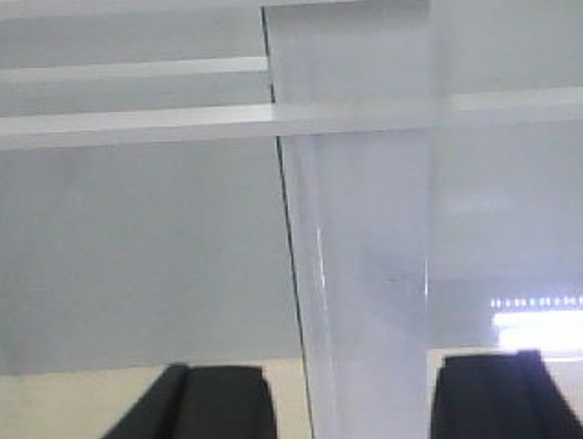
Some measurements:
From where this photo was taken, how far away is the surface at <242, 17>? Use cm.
40.2cm
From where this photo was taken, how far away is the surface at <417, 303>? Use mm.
507mm
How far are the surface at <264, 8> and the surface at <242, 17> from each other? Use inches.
0.6in
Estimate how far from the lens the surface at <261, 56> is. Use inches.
16.6in
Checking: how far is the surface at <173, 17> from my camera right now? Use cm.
40.6cm
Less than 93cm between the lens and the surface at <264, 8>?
yes
